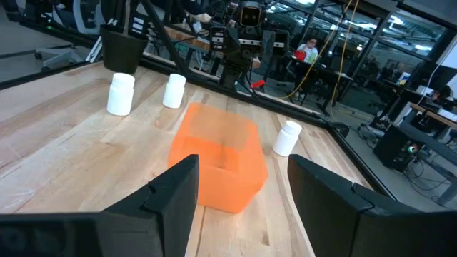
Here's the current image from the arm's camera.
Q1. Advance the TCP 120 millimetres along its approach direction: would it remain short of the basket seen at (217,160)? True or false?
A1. true

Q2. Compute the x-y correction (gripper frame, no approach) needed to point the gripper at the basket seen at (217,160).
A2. 27 millimetres to the left, 138 millimetres down

